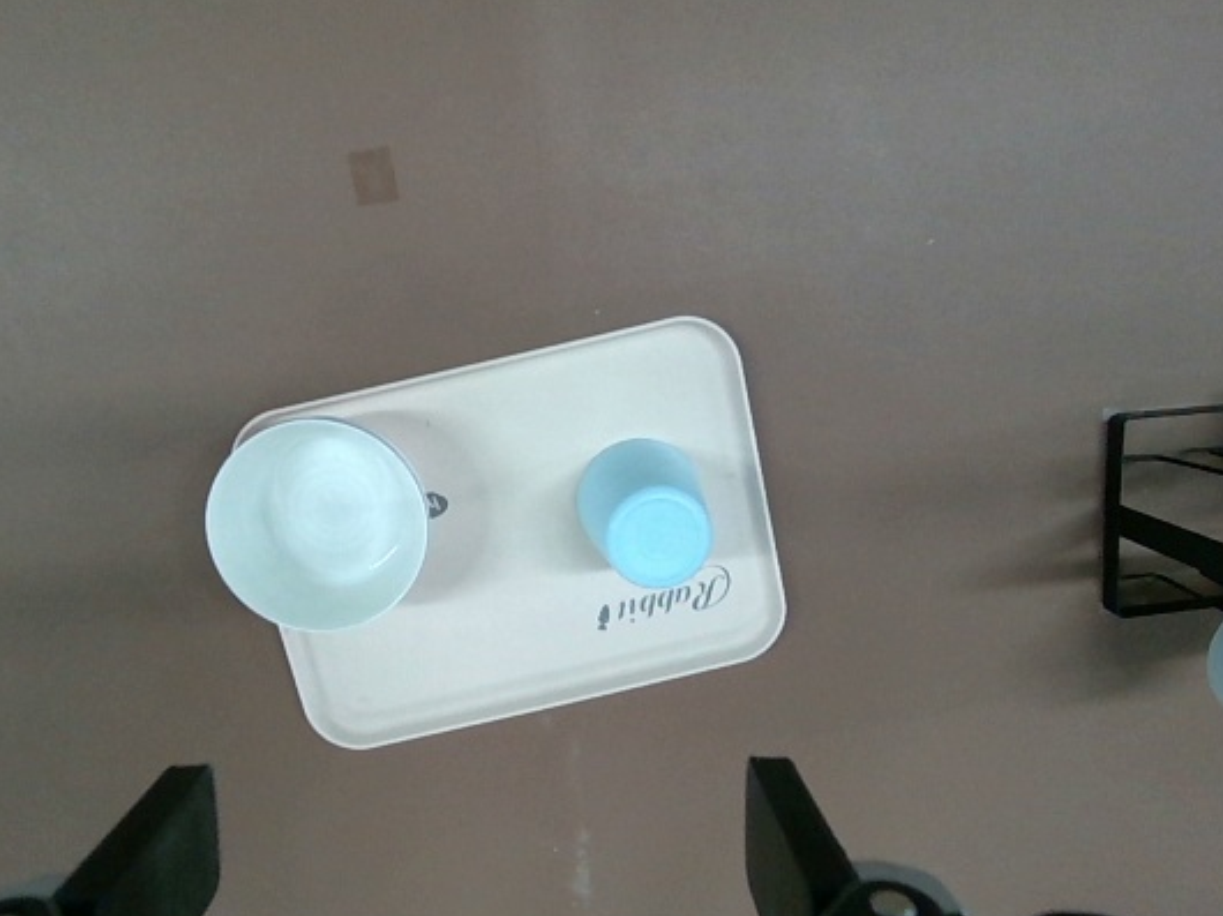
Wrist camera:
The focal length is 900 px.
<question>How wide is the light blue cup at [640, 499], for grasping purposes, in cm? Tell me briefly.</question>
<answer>That'd be about 6.6 cm.</answer>
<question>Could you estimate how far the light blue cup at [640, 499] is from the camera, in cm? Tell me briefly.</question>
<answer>Approximately 45.8 cm.</answer>
